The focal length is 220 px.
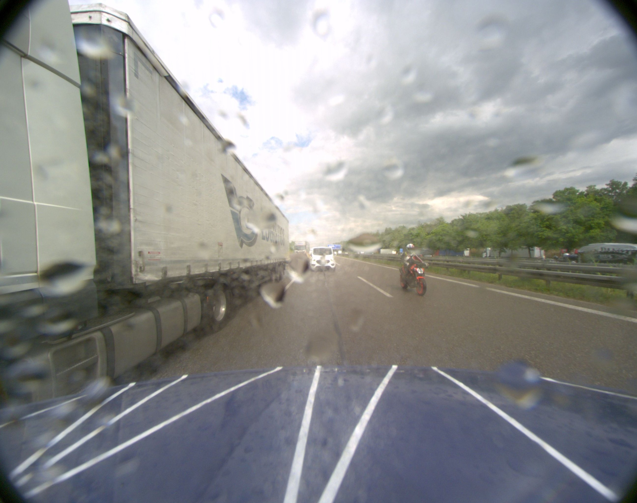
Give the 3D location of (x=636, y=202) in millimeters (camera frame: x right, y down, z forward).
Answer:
(78525, -12889, 55396)

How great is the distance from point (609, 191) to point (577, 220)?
57668 mm

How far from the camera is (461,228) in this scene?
58.9 meters

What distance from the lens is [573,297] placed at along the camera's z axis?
20.9 ft

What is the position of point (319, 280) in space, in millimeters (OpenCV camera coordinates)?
(-22, 1490, 12648)

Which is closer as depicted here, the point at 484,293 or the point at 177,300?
the point at 177,300

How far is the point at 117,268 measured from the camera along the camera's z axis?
2286mm

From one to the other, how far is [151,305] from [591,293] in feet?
37.0

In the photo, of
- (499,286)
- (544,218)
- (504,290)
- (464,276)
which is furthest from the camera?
(544,218)

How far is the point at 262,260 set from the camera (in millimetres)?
8006

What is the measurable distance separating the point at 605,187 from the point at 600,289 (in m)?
101

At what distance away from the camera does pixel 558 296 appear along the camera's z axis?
682 cm

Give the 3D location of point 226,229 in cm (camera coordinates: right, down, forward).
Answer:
(-207, -55, 499)

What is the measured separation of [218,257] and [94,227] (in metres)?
2.36

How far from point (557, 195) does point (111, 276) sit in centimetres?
5466

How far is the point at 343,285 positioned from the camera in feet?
35.2

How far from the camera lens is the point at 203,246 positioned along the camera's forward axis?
3.88 m

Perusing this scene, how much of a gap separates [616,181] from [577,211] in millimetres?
61355

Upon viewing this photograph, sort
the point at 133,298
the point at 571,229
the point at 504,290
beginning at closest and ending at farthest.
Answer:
the point at 133,298, the point at 504,290, the point at 571,229

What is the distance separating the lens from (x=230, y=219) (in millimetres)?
5115

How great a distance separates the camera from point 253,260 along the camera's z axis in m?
6.87

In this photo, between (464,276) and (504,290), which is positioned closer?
(504,290)

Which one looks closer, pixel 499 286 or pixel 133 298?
pixel 133 298
